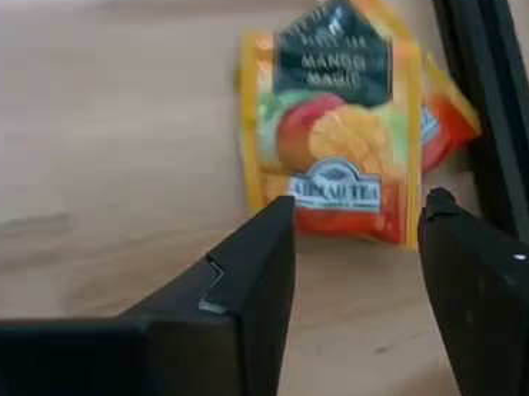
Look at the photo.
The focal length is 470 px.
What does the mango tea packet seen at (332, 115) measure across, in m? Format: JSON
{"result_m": 0.069}
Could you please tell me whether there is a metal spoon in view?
No, there isn't.
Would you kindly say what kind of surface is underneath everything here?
It is a light brown surface that looks like wood.
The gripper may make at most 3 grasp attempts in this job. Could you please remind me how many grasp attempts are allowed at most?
3 attempts
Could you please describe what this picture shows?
A black gripper's two jaws reach toward an Ahmad Tea sachet labelled Mango Magic, with another packet partly hidden behind it and a black edge on the right.
